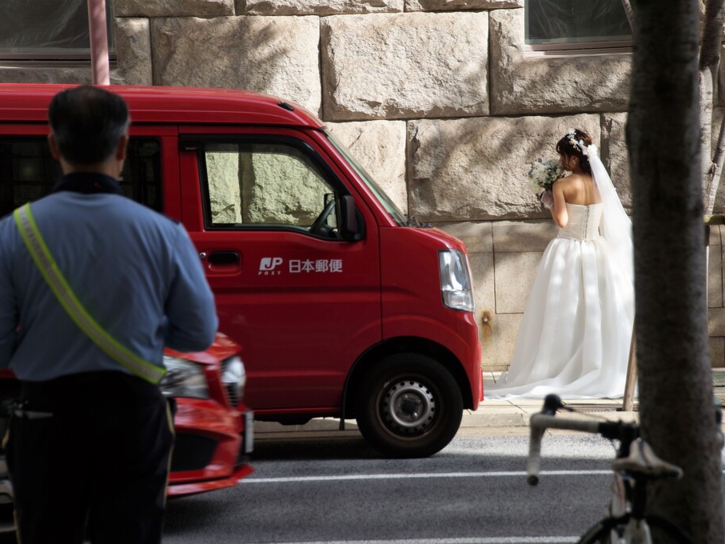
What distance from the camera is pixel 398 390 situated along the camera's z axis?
1396 centimetres

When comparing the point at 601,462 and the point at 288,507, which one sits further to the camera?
the point at 601,462

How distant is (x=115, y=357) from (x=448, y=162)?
16.9 metres

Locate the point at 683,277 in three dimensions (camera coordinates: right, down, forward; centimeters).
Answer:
(84, 1, 602)

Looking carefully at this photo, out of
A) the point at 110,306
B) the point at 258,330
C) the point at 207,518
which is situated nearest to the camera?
the point at 110,306

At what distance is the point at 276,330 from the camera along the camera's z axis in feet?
44.6

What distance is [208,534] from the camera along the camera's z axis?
10.5 m

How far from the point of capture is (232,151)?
13.6 m

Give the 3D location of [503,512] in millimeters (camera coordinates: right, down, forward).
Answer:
(683, 1167, 11123)

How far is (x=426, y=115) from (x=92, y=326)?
16.9 metres

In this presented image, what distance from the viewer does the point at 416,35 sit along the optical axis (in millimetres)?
21921

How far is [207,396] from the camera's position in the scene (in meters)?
10.1

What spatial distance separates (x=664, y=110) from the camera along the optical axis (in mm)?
6060

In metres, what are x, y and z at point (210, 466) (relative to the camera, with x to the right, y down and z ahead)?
(-0.66, 0.84, 9.91)

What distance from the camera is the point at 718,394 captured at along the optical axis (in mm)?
18165

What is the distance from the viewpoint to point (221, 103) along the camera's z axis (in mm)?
13580

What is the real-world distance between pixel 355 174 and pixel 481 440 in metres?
2.58

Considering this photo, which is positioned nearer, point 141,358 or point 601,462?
point 141,358

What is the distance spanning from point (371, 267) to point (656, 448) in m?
7.59

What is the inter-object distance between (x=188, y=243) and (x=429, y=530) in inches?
205

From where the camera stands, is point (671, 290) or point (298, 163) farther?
point (298, 163)

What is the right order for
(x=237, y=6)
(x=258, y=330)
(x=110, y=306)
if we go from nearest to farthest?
(x=110, y=306), (x=258, y=330), (x=237, y=6)

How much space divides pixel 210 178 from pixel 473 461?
7.69ft
